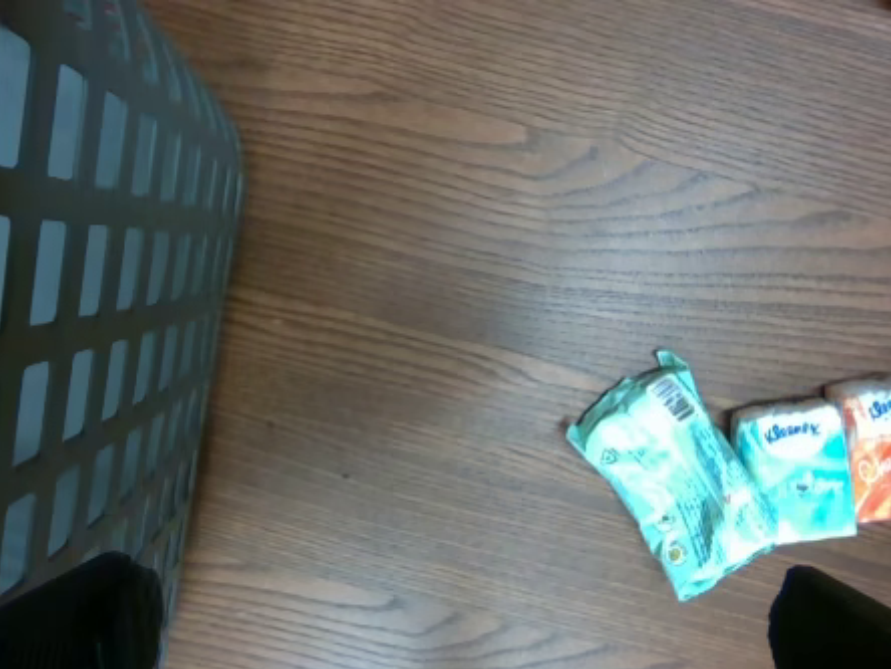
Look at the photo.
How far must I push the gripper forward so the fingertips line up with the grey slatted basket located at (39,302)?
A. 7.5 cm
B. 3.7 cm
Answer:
A. 7.5 cm
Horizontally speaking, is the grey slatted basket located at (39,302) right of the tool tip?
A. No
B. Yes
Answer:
A. No
